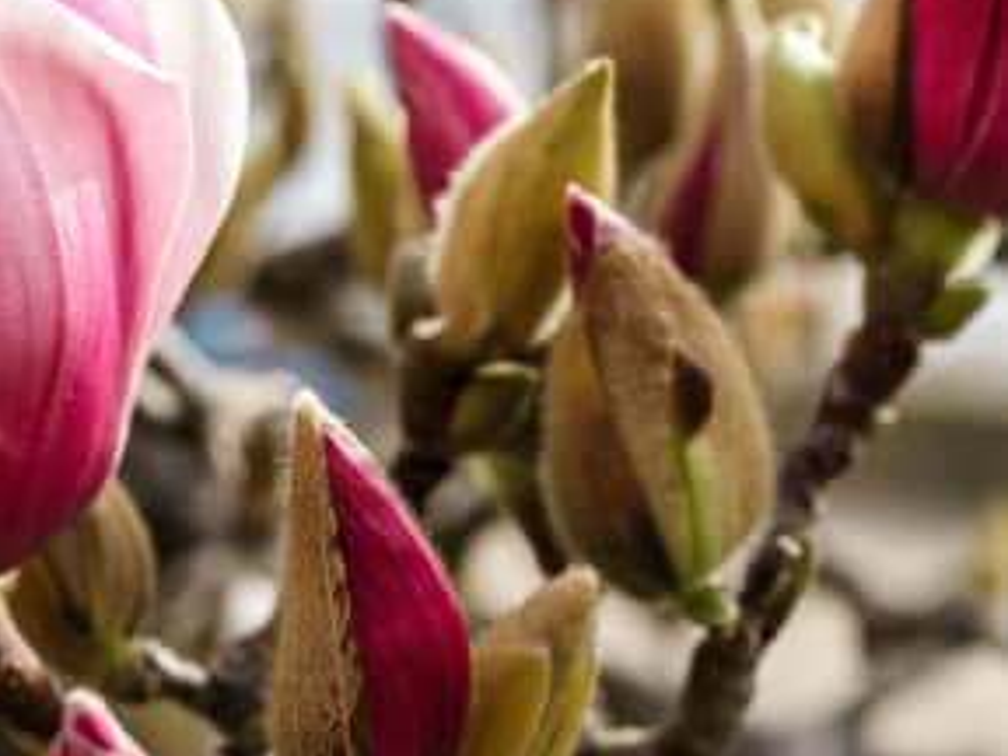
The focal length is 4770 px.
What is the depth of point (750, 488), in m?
0.47
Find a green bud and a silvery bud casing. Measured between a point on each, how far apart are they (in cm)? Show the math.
Green bud: pixel (649, 421), depth ≈ 45.9 cm
Silvery bud casing: pixel (362, 652), depth ≈ 42.8 cm
Gap in the image plane ≈ 3.4 cm
Depth gap = 45.9 − 42.8 = 3.1 cm
Straight-line distance = √(gap in the image plane² + depth gap²) = √(3.4² + 3.1²) = 4.6 cm
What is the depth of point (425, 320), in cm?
49.5
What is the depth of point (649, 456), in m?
0.46
